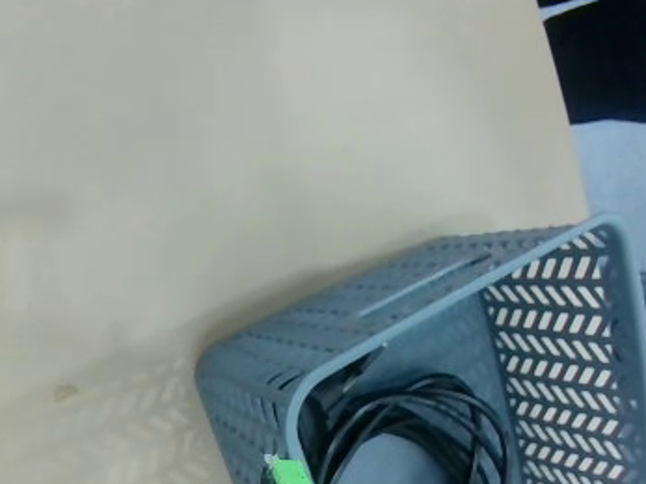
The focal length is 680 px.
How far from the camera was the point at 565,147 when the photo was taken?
358mm

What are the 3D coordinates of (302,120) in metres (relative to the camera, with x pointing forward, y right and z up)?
(0.346, -0.010, 0.063)

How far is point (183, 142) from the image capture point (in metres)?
0.340

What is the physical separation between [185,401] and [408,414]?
0.124m

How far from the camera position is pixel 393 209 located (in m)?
0.347

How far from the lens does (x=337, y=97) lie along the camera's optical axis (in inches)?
13.72

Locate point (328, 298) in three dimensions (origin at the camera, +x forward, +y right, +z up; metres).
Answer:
(0.321, 0.003, -0.027)

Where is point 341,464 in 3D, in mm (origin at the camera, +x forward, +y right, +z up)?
(336, 11, -114)

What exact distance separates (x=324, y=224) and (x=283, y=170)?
0.113 feet

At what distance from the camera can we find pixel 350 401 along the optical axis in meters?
0.350

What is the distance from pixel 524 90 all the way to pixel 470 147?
4.7cm

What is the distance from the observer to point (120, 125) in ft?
1.107

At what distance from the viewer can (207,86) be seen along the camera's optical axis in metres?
0.343

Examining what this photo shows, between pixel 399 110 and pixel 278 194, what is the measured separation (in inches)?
3.05

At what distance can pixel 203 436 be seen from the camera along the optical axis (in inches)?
12.99

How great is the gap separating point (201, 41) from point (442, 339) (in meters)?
0.212

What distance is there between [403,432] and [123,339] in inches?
6.23

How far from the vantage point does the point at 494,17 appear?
0.360 meters
